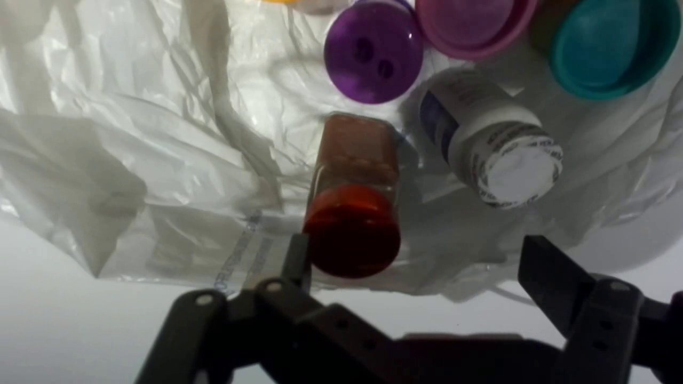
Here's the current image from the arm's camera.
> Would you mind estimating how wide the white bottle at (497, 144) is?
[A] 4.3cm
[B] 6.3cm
[A]
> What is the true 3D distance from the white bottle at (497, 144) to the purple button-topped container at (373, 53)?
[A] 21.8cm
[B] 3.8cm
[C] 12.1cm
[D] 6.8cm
[D]
